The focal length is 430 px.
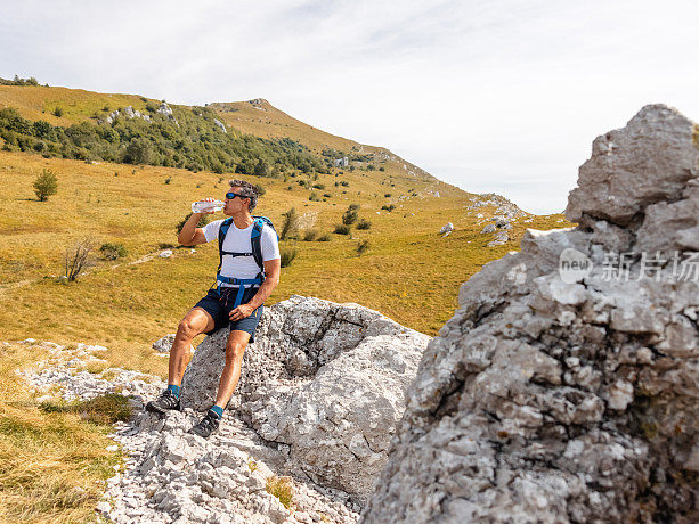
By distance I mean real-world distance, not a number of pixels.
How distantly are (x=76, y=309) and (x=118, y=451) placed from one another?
72.1 feet

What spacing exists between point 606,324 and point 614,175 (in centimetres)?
128

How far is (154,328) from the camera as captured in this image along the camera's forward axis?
21904 mm

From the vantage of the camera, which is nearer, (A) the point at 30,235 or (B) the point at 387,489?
(B) the point at 387,489

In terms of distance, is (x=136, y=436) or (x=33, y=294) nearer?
(x=136, y=436)

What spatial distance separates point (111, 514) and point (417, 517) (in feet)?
10.3

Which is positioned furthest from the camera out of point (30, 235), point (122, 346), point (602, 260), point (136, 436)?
point (30, 235)

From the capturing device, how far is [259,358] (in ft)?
24.4

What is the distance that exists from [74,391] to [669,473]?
26.5ft

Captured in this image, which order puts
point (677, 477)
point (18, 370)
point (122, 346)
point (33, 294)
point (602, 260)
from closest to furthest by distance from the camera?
point (677, 477) → point (602, 260) → point (18, 370) → point (122, 346) → point (33, 294)

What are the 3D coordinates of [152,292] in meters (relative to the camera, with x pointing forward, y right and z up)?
(29.17, -13.30, -2.06)

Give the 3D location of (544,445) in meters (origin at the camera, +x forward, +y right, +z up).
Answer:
(2.64, 1.21, -1.15)

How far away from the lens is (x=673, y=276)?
2659 mm

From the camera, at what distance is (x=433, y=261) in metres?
45.1

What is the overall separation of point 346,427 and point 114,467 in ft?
9.08

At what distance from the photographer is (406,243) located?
57072 mm

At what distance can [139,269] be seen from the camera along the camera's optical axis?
35288 millimetres

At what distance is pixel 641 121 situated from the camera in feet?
10.7

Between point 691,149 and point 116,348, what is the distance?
15929 mm

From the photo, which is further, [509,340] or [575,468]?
[509,340]

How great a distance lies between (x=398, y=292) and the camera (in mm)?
34736

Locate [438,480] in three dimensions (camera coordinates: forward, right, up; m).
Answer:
(2.70, 0.56, -1.38)

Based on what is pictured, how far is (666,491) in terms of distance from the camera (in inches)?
95.2
